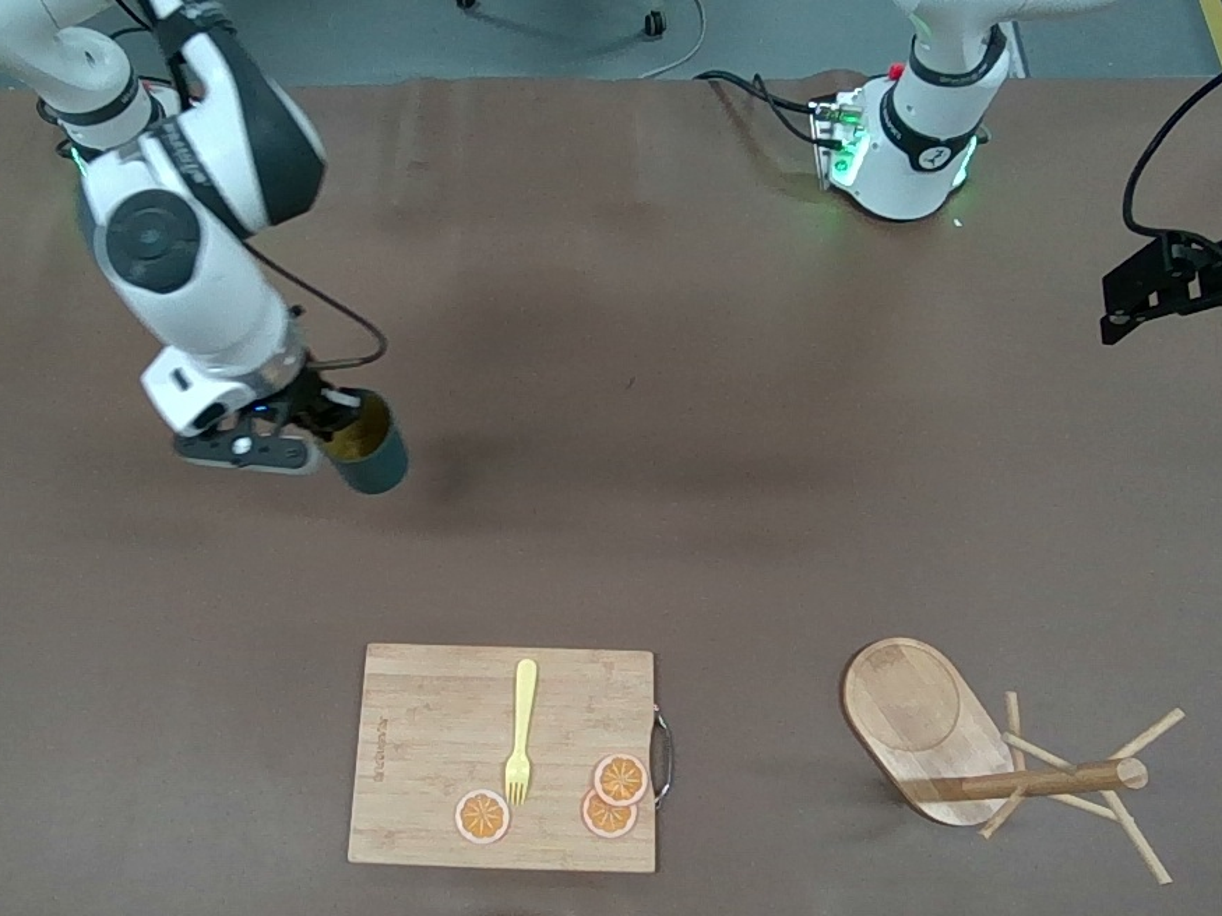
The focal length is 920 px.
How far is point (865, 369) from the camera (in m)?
1.199
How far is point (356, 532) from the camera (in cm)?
113.4
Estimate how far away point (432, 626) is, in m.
1.090
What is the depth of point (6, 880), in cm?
99.3
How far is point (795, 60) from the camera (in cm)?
244.6
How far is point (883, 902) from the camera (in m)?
0.971
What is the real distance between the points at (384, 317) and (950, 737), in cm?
86.1
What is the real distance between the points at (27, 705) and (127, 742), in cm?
13.0
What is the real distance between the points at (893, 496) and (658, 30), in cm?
179.6
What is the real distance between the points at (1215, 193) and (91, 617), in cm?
159.9
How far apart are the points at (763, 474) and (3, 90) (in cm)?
124.6
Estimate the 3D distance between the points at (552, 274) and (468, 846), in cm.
73.0
